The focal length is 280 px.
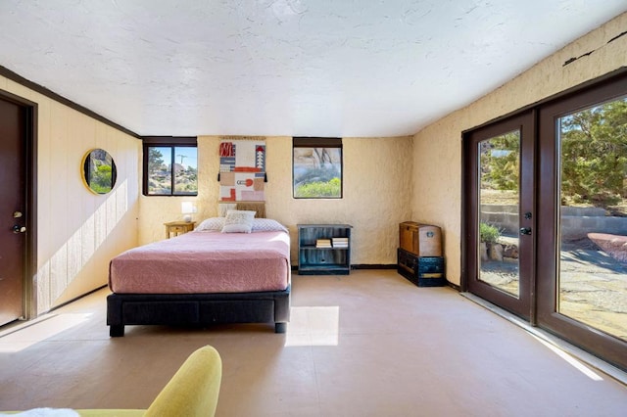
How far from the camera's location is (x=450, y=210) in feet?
13.0

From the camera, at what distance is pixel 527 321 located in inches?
106

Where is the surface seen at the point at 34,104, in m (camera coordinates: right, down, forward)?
(-2.82, -1.06, 2.87)

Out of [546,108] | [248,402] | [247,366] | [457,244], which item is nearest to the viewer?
[248,402]

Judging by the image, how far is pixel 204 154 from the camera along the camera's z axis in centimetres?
503

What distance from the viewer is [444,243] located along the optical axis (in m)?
4.13

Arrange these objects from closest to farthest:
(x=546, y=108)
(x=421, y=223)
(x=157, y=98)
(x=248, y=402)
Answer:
1. (x=248, y=402)
2. (x=546, y=108)
3. (x=157, y=98)
4. (x=421, y=223)

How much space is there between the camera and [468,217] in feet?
12.0

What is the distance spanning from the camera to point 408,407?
1626 millimetres

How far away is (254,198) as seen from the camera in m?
5.06

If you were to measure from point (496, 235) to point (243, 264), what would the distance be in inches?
110

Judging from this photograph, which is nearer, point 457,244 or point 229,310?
point 229,310

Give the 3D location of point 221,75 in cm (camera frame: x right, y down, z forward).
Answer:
(-87, -126, 268)

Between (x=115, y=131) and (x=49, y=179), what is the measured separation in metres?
1.42

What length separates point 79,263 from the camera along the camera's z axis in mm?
3545

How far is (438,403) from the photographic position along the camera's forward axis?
1.66 m

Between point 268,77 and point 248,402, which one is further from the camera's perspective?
point 268,77

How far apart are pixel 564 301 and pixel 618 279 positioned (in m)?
0.46

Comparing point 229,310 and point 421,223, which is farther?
point 421,223

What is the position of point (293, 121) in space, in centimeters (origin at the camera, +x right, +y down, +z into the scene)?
(-30, -128, 418)

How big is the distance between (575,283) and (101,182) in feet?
17.9

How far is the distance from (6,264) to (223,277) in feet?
6.93

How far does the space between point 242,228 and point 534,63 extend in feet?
12.4
